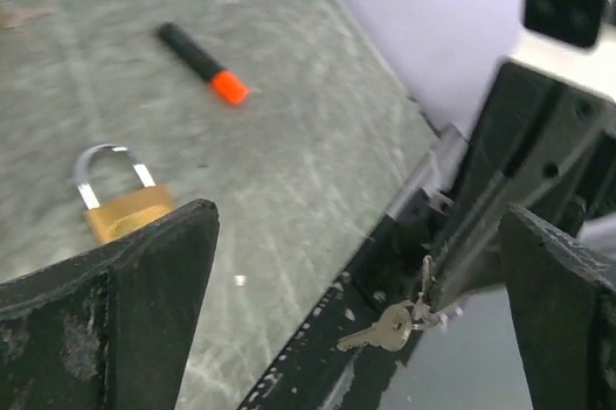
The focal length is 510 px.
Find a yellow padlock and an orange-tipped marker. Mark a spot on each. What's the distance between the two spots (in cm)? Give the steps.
Yellow padlock: pixel (115, 217), depth ≈ 38.7 cm
Orange-tipped marker: pixel (215, 75), depth ≈ 51.8 cm
Difference across the image ≈ 13.4 cm
Depth difference = 51.8 − 38.7 = 13.1 cm
Straight-line distance = √(difference across the image² + depth difference²) = √(13.4² + 13.1²) = 18.7 cm
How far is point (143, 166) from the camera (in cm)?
43.4
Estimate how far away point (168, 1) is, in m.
0.534
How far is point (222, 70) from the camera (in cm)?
52.4
